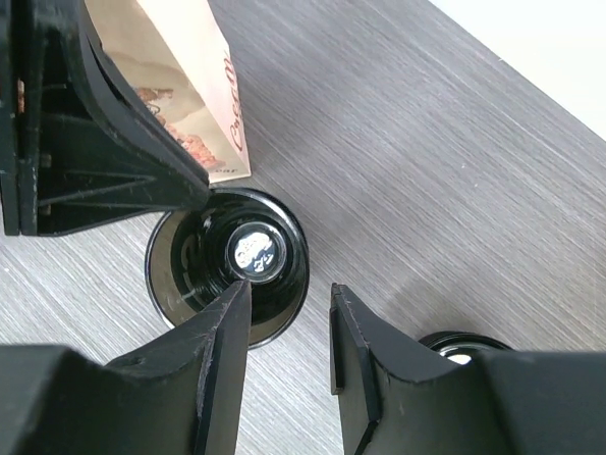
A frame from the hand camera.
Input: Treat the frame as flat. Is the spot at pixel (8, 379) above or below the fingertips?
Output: Below.
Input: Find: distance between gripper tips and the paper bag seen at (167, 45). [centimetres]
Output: Approximately 13.4 cm.
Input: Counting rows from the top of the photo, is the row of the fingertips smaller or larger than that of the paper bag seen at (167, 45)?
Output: Larger.
